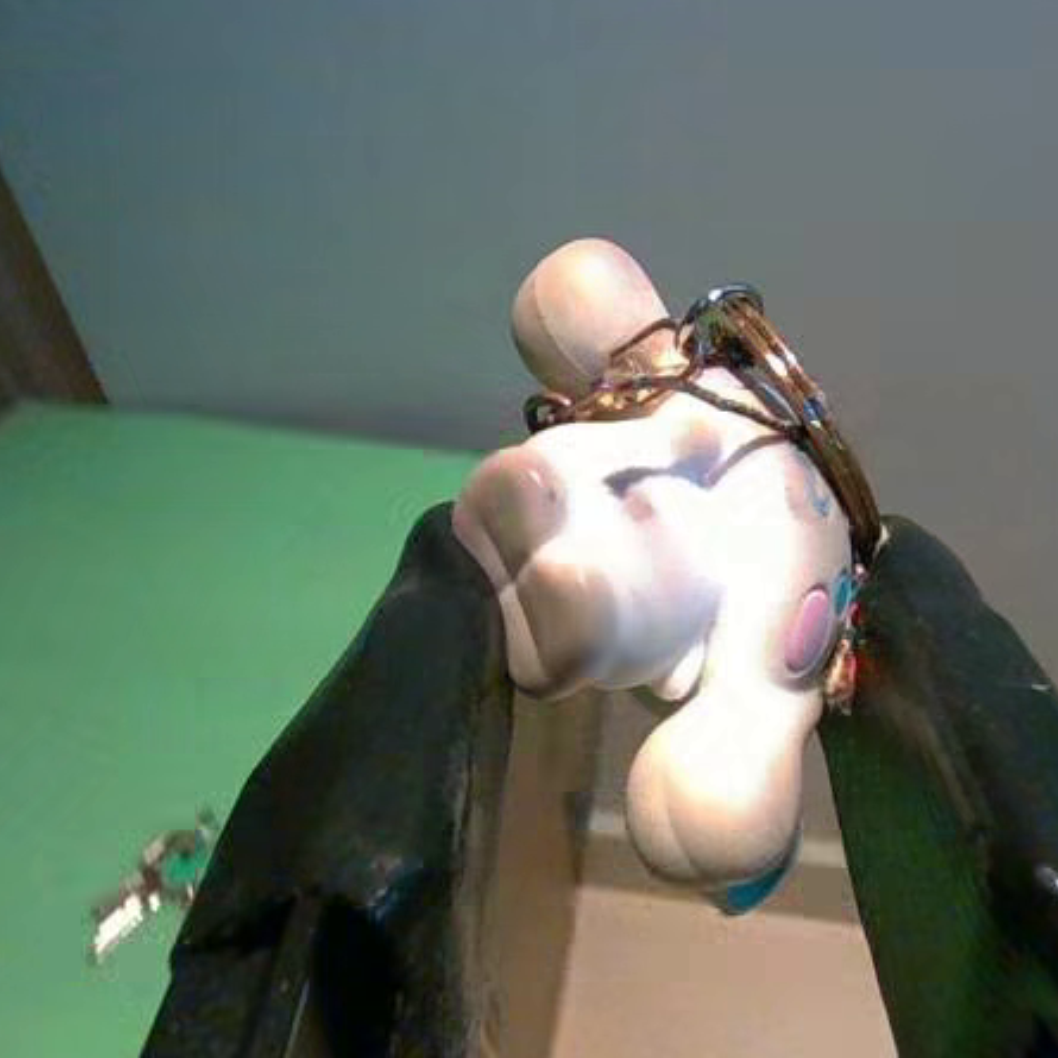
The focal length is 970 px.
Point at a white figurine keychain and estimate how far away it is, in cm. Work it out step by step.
Position in the image: (678, 536)
Edges: (456, 515), (846, 628)
Size in the image = sqrt((846 - 456)**2 + (628 - 515)**2) = 406 px
True size ~ 3.6 cm
Depth = focal length * true size / size in the image = 970 * 3.6 / 406 = 8.6 cm
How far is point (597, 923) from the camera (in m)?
0.830
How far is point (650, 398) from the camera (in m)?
0.089
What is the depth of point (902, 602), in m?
0.082
